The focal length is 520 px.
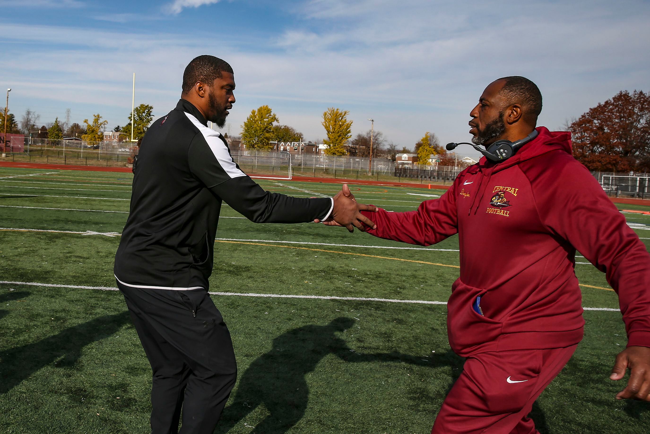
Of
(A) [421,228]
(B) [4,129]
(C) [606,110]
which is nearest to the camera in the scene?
(A) [421,228]

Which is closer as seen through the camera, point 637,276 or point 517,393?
point 637,276

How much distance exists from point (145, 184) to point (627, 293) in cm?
218

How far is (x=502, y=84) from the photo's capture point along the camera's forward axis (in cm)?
274

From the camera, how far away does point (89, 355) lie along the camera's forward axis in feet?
14.8

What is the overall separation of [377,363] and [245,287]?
275 cm

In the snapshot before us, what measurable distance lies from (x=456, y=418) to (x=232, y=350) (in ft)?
3.81

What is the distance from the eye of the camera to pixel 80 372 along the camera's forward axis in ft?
13.7

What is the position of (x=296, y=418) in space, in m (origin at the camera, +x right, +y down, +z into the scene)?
(-0.20, 1.42, 3.65)

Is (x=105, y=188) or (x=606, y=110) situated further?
(x=606, y=110)

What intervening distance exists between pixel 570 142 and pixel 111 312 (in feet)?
15.9

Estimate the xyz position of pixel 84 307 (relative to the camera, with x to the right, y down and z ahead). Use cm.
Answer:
(-265, 99, 572)

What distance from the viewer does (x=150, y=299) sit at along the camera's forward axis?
2611mm

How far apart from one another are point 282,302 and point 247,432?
115 inches

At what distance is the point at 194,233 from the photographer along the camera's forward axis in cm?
262

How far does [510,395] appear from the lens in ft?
7.61

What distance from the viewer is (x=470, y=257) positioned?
2590 mm

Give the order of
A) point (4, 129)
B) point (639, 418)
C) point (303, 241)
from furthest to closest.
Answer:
1. point (4, 129)
2. point (303, 241)
3. point (639, 418)

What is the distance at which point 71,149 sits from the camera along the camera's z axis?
55156 mm

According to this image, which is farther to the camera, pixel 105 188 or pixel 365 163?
pixel 365 163

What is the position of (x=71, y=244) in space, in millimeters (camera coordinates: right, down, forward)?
(-4483, 480, 9195)

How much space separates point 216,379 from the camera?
2.62 metres

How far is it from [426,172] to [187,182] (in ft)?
192
